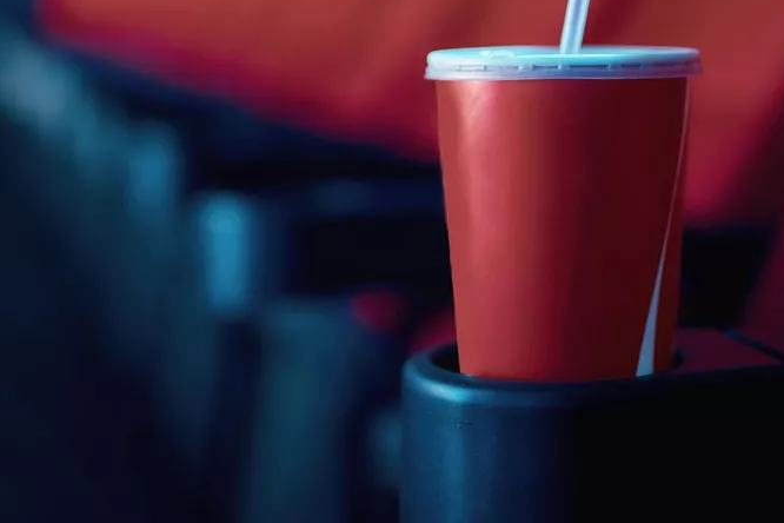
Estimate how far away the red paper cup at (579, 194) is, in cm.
45.9
